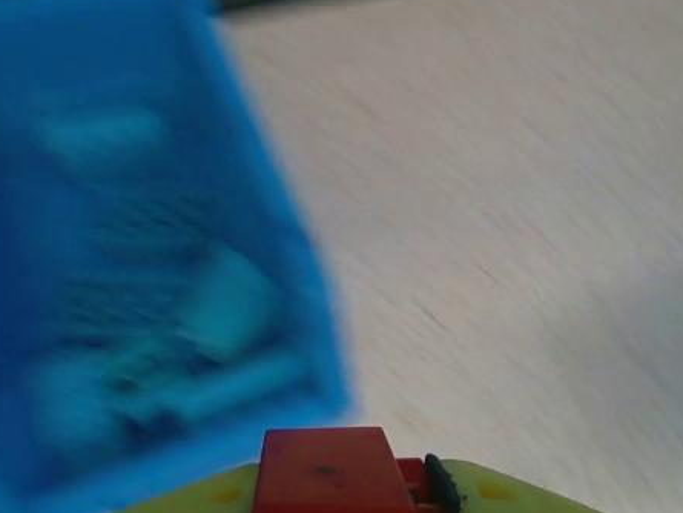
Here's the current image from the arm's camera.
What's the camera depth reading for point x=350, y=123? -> 41.2 centimetres.
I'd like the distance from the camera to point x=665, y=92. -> 45.0 centimetres.
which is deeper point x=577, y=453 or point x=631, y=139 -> Point x=631, y=139.
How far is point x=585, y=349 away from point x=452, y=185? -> 13.3 centimetres.
